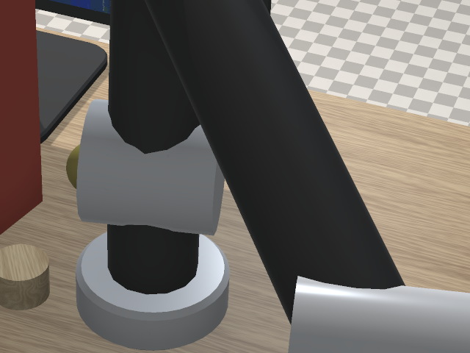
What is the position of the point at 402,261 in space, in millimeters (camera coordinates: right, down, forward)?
(127, 64, 1163)

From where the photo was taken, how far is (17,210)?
3.863 ft

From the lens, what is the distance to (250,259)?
3.793 feet

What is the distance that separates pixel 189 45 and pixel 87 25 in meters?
1.99

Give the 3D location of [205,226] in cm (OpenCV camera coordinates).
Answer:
(-2.0, 3.3, 101.6)

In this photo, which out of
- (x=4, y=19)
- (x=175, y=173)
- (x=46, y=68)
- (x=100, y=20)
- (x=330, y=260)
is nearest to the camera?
(x=330, y=260)

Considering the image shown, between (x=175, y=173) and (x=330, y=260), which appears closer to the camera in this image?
(x=330, y=260)

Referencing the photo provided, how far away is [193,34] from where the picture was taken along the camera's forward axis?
884 mm

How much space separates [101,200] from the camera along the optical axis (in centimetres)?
101.0

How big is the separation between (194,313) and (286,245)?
254mm

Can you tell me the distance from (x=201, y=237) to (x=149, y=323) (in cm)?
9.4

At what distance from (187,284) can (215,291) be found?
2.1 cm

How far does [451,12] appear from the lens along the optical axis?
9.670ft

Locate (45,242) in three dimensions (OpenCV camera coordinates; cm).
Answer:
(-14.3, 5.0, 116.3)

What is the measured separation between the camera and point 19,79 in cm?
111.7

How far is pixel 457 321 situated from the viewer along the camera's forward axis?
2.536 ft

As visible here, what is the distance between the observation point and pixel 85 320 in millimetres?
1082

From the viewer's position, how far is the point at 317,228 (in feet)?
2.66

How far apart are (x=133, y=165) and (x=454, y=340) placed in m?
0.30

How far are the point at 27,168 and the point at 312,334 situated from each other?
0.45m

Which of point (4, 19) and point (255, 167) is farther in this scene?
point (4, 19)

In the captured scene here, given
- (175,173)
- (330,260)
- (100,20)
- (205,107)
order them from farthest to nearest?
1. (100,20)
2. (175,173)
3. (205,107)
4. (330,260)

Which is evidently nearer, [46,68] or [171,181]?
[171,181]
